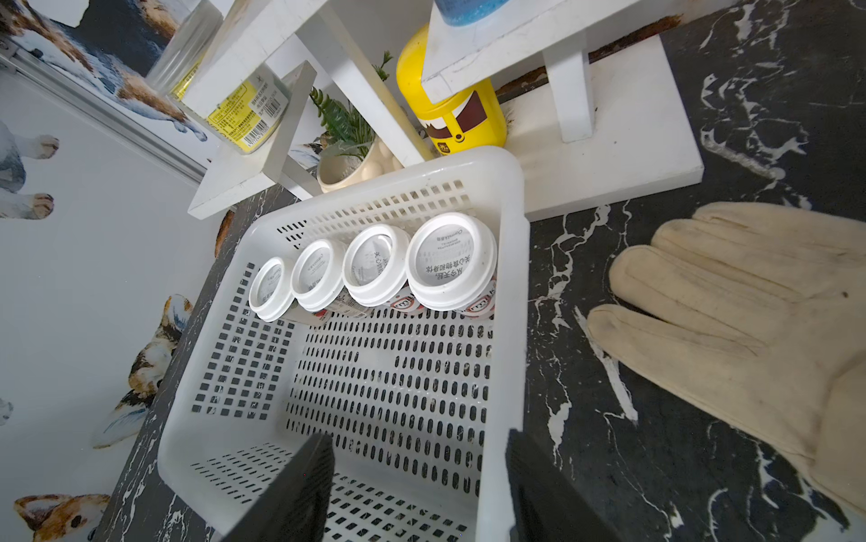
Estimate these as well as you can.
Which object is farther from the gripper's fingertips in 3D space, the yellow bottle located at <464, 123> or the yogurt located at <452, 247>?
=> the yellow bottle
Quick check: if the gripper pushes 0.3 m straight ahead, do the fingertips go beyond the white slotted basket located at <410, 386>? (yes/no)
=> yes
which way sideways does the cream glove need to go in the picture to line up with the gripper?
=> left
